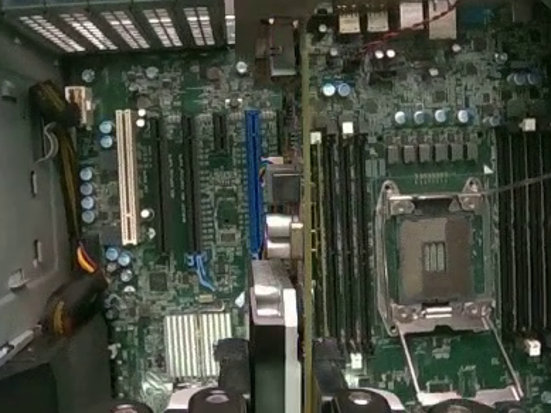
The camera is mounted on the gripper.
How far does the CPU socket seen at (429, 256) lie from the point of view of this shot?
37.7 cm
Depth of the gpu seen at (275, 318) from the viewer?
13.4 cm
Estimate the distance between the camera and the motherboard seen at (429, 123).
37.2 cm
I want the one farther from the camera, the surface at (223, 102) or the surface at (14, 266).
the surface at (223, 102)
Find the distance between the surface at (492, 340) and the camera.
38.3 cm
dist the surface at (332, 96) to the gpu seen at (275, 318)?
25.6 cm
